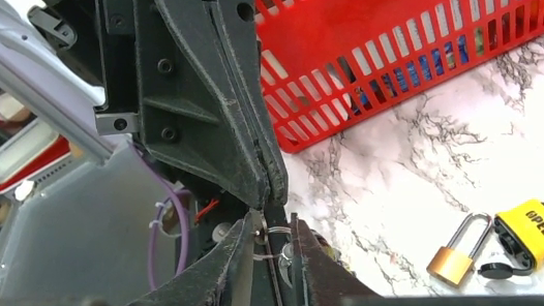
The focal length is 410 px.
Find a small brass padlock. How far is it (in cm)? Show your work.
Pixel: (452, 265)
Edges: (451, 238), (475, 256)
Size in the image = √((475 - 451)² + (256 - 238)²) = 30 px
Physical size ≈ 2.6 cm
Distance = focal length · physical size / size in the image = 410 · 2.6 / 30 = 35.5 cm
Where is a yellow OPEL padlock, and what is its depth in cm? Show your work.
Pixel: (532, 236)
Edges: (520, 205), (543, 263)
Size in the image = √((543 - 520)² + (263 - 205)²) = 62 px
Physical size ≈ 4.7 cm
Distance = focal length · physical size / size in the image = 410 · 4.7 / 62 = 31.1 cm
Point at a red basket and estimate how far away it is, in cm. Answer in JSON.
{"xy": [371, 14], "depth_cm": 39.2}
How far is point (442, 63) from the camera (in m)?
0.451
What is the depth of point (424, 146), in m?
0.442
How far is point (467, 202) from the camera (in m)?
0.379
